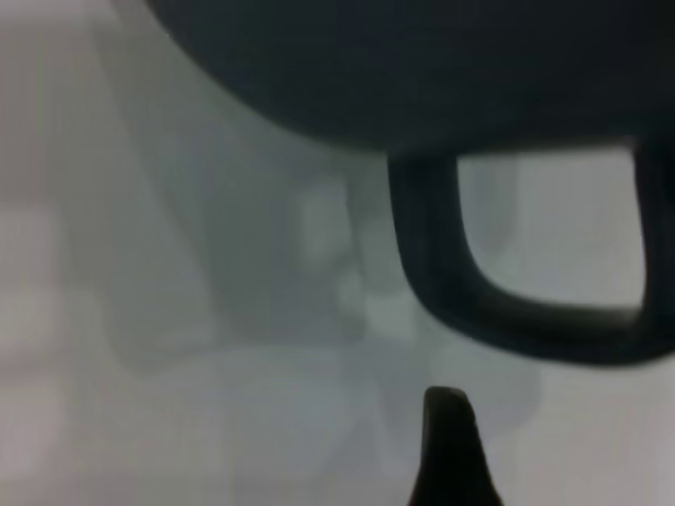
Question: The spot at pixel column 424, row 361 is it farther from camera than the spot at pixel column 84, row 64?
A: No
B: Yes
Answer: B

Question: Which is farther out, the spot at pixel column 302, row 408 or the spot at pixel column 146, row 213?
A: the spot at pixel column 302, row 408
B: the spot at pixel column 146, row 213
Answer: A

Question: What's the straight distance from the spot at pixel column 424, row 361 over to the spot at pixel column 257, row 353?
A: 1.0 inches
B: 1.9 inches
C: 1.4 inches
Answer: B

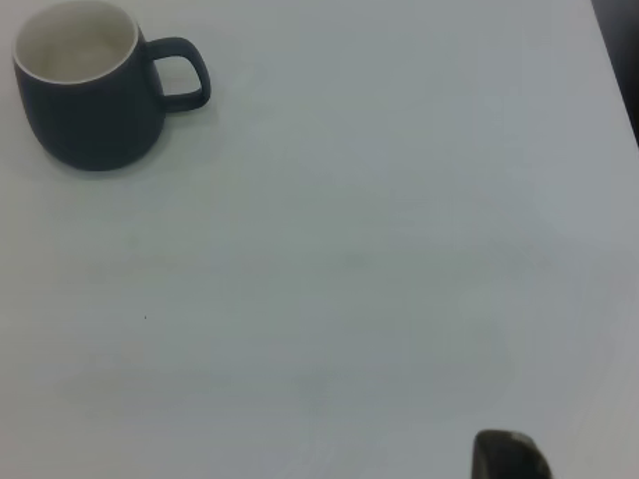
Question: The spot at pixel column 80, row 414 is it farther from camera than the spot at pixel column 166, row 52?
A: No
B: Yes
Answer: A

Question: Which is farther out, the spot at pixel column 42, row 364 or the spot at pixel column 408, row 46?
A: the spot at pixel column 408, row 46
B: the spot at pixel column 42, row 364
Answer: A

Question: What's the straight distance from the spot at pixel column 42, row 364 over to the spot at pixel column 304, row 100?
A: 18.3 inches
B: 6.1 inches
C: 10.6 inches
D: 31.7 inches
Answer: C

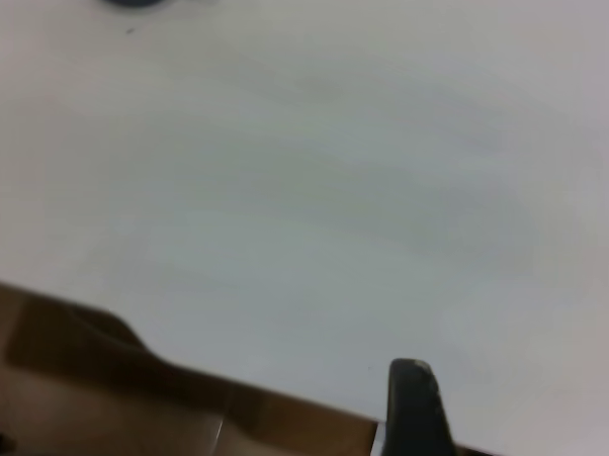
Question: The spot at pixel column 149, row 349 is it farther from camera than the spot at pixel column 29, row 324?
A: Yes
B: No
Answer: B

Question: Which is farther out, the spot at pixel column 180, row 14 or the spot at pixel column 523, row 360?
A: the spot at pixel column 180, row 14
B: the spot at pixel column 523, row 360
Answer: A

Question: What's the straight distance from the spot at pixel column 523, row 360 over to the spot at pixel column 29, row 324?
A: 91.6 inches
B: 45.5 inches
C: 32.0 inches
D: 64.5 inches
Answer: B

